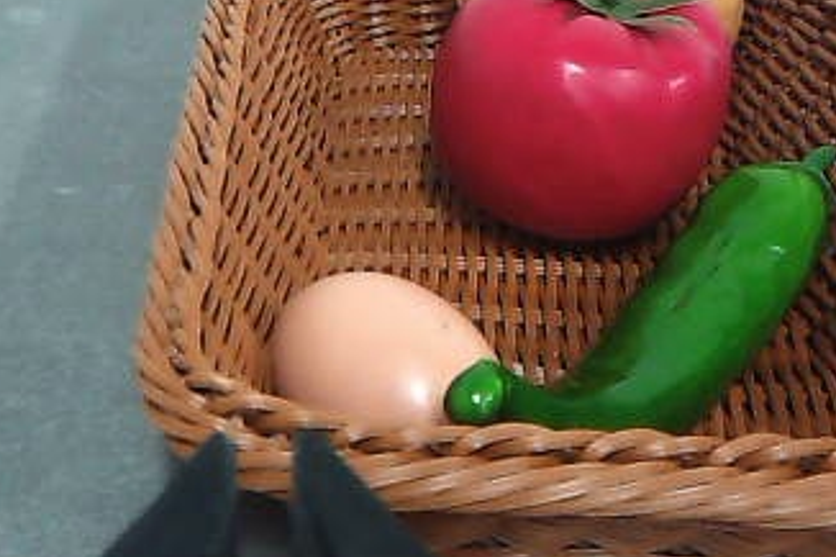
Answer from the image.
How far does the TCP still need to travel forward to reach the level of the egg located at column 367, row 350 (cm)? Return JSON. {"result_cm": 10.8}
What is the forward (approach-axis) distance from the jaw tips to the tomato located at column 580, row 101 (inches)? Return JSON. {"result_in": 6.9}
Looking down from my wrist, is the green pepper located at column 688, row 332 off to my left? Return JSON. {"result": false}
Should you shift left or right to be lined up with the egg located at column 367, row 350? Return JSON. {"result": "right"}
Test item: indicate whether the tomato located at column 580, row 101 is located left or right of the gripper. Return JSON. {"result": "right"}
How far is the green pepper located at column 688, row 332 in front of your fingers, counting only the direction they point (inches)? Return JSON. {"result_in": 5.1}
